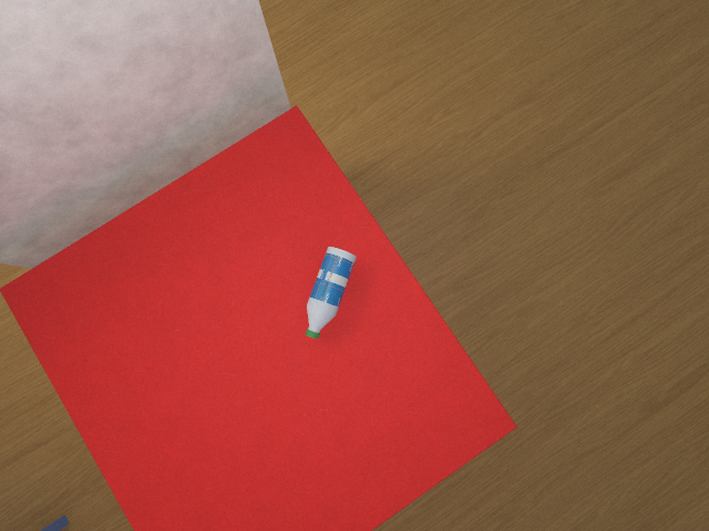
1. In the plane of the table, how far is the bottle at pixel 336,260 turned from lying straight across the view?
about 71°
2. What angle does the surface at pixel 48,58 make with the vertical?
about 0°
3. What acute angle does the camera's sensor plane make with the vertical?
about 83°
